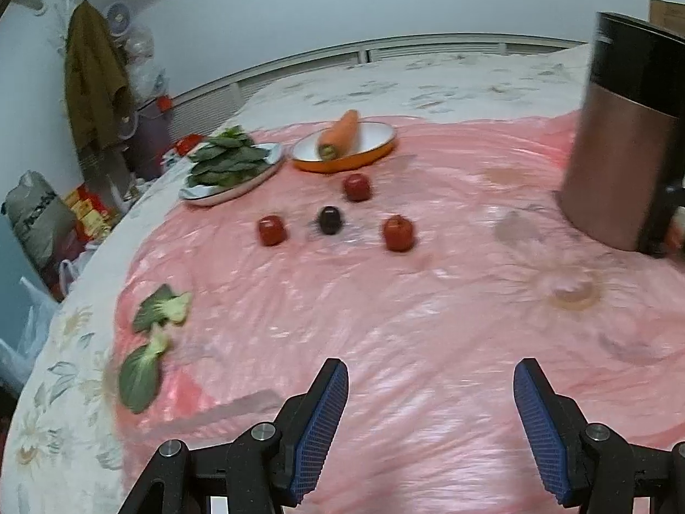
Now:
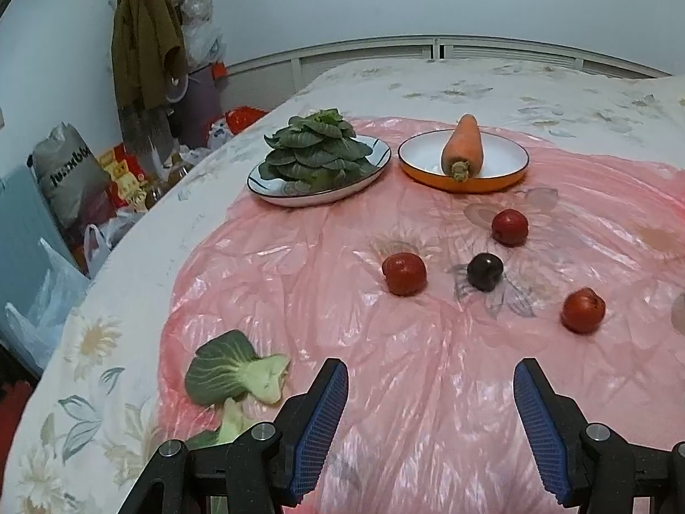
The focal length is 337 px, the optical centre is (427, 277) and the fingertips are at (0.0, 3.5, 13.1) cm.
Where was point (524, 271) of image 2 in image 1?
[363, 216]
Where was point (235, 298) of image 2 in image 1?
[165, 267]
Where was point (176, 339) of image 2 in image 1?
[127, 299]
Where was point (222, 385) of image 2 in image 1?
[152, 317]
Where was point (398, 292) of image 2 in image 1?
[266, 243]
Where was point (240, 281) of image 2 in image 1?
[169, 257]
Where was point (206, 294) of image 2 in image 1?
[148, 269]
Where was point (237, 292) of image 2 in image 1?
[166, 263]
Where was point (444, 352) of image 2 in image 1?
[286, 274]
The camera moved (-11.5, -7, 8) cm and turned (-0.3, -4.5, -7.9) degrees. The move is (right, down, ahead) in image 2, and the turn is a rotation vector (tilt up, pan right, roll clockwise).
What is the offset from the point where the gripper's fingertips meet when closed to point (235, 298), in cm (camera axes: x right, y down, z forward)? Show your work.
Same point in image 1: (165, 267)
Lens distortion: too large to triangulate
Depth ≈ 24.1 cm
Right of the camera ≈ -15.5 cm
Down from the camera ≈ 1.6 cm
Offset = (right, down, depth) - fingertips = (-15.5, 1.6, 24.1) - (0.0, 3.5, 13.1) = (-15.5, -1.9, 11.0) cm
If I closed now, would that point be between the fingertips? no
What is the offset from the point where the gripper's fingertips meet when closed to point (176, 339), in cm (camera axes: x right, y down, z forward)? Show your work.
Same point in image 1: (127, 299)
Lens distortion: too large to triangulate
Depth ≈ 20.9 cm
Right of the camera ≈ -19.9 cm
Down from the camera ≈ 4.9 cm
Offset = (right, down, depth) - fingertips = (-19.9, 4.9, 20.9) - (0.0, 3.5, 13.1) = (-19.9, 1.4, 7.8) cm
If I closed now, would that point be between the fingertips? no
